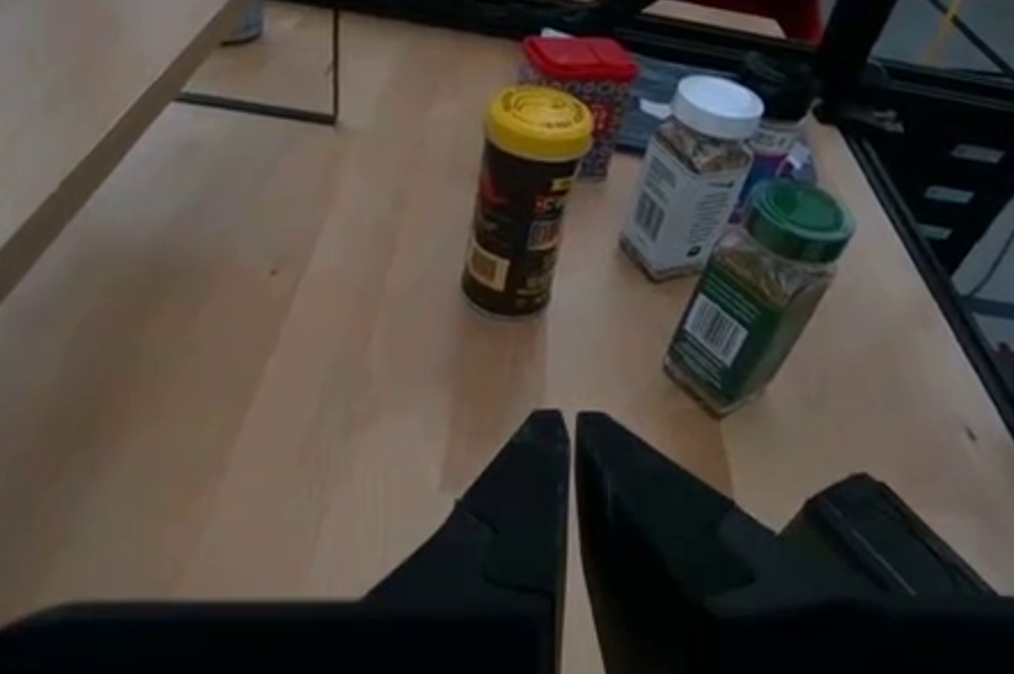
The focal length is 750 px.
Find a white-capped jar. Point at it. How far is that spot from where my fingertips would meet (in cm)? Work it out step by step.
Where the fingertips would meet: pixel (574, 448), depth ≈ 11.0 cm
White-capped jar: pixel (696, 161), depth ≈ 38.1 cm
Ahead = object depth - fingertip depth = 38.1 - 11.0 = 27.1 cm
Right of the fingertips ≈ 8.7 cm
Down from the fingertips ≈ -9.9 cm
Distance = sqrt(ahead^2 + right^2 + down^2) = sqrt(27.1^2 + 8.7^2 + (-9.9)^2) = 30.1 cm
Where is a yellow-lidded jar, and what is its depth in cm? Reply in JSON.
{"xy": [537, 118], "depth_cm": 32.7}
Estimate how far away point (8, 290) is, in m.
0.168
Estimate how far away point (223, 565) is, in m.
0.268
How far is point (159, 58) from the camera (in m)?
0.237
